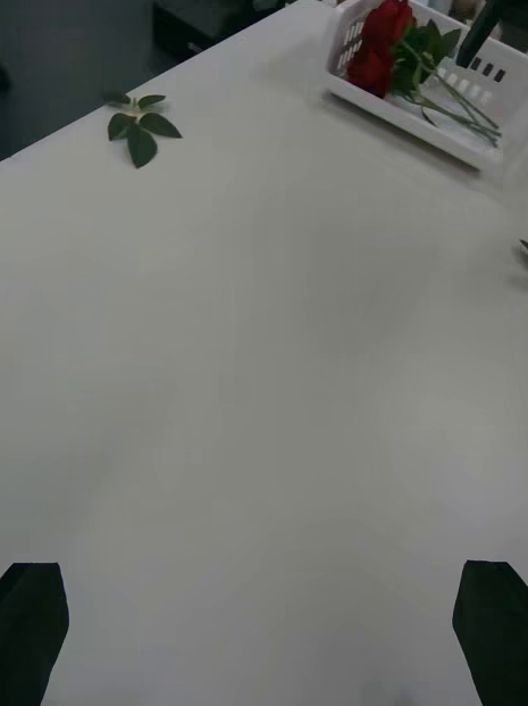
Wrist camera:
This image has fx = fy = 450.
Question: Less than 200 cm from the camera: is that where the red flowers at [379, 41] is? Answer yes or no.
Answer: Yes

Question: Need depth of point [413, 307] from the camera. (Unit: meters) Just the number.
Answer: 0.53

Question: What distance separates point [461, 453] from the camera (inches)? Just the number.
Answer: 17

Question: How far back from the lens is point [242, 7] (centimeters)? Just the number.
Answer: 222

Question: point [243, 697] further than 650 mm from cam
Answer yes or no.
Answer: No

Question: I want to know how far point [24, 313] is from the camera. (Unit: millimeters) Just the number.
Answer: 405

